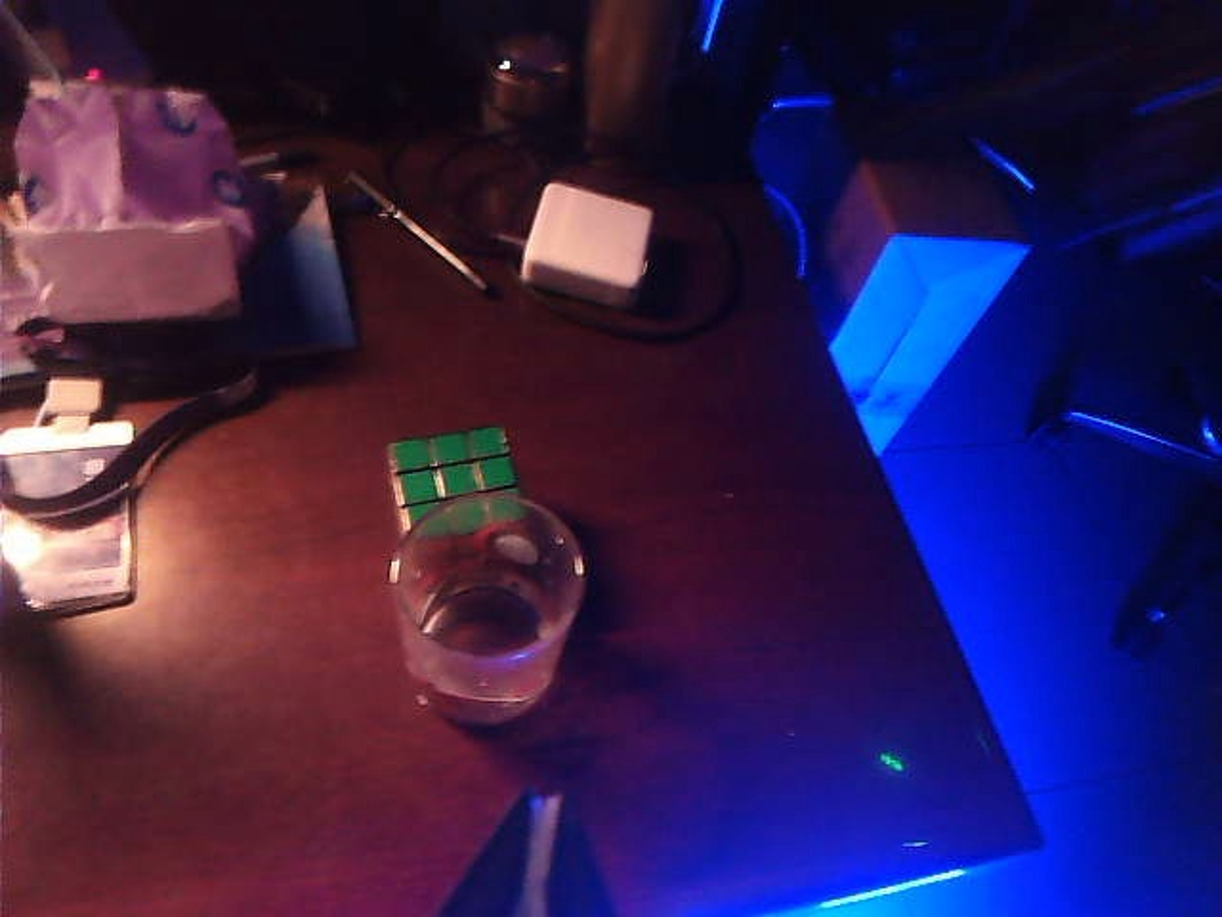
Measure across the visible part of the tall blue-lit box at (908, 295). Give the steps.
True size ~ 14.7 cm
Endpoints: (825, 234), (965, 337)
Size in pixels = sqrt((965 - 825)**2 + (337 - 234)**2) = 174 px
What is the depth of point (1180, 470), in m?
1.666
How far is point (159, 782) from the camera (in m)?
0.382
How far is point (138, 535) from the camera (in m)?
0.443
